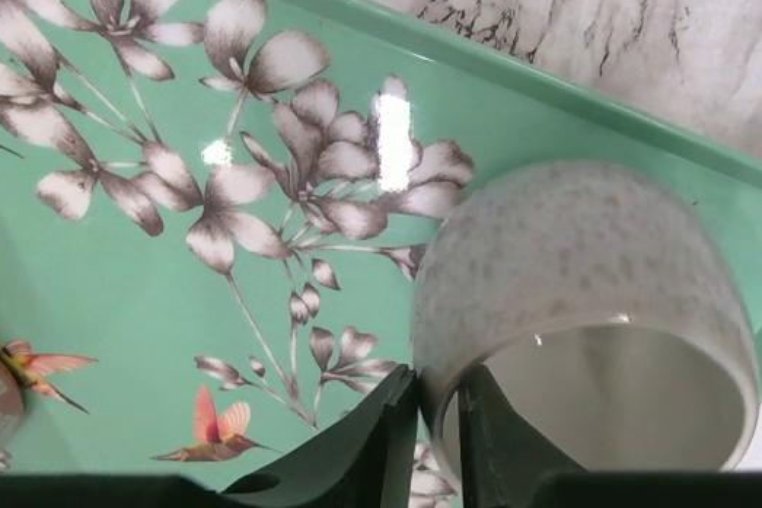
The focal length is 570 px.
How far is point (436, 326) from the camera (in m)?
0.146
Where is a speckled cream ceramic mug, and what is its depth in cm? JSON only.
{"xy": [574, 280], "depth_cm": 13.0}
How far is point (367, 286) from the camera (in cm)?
21.9
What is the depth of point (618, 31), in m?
0.167
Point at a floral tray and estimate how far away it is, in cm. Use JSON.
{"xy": [235, 159], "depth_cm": 19.1}
